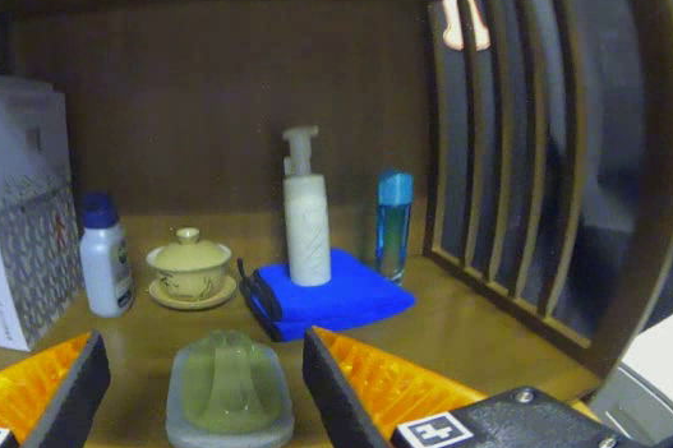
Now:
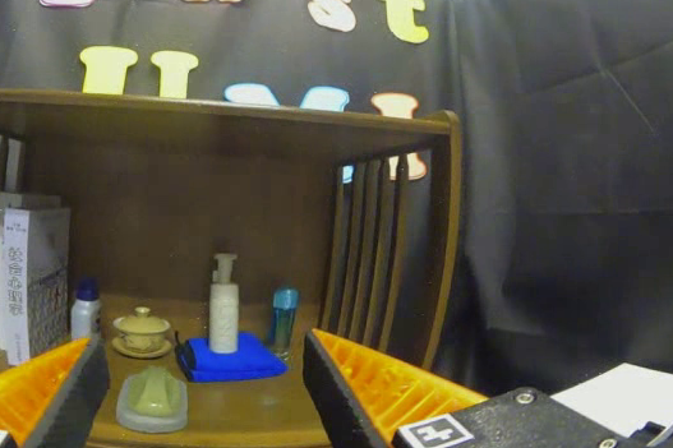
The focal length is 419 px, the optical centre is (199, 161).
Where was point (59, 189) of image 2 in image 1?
[49, 75]
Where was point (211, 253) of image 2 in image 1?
[275, 136]
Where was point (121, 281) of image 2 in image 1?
[151, 194]
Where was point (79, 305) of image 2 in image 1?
[91, 238]
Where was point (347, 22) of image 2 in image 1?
out of view
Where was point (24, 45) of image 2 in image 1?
out of view
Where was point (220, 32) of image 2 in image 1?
out of view
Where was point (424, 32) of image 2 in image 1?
out of view
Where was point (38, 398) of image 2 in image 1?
on the gripper
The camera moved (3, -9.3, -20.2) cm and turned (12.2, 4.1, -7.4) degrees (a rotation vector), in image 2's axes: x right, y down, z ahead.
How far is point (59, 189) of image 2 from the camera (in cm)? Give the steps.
Match in image 1: (49, 75)
Lens distortion: too large to triangulate
Estimated depth: about 67.7 cm
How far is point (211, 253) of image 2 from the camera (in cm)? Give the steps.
Match in image 1: (275, 136)
Lens distortion: too large to triangulate
Estimated depth: about 67.3 cm
